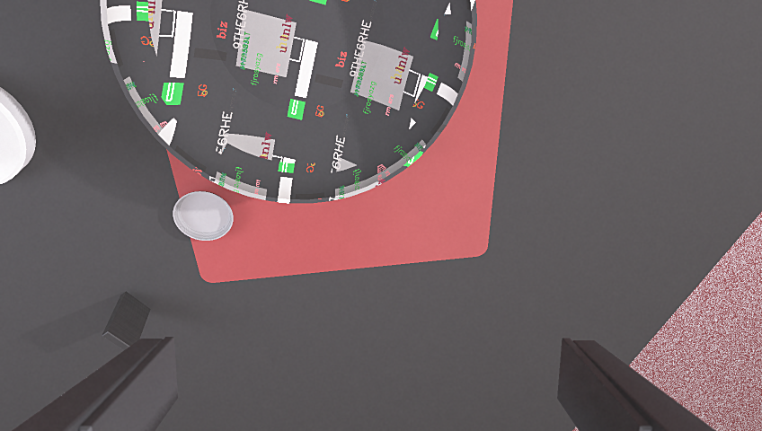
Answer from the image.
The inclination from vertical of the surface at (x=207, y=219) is 90 degrees.
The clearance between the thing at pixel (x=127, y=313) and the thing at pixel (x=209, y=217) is 98 millimetres.
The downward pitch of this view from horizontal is 58 degrees.
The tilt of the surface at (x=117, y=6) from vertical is 20 degrees.
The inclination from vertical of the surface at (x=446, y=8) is 42 degrees.
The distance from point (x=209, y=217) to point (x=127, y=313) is 127 millimetres.
